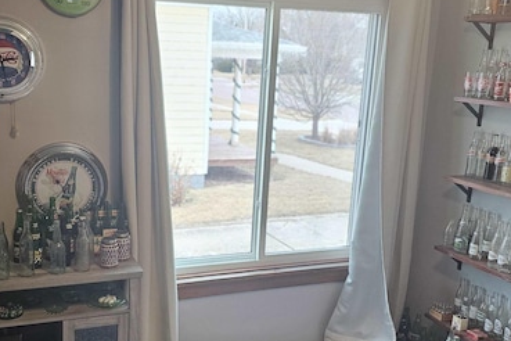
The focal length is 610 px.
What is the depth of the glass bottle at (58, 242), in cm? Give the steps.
Edges: (57, 218), (57, 273)
Real size ~ 23.6 cm
Apparent size = 273 - 218 = 55 px
Distance = focal length * real size / apparent size = 610 * 23.6 / 55 = 261.7 cm
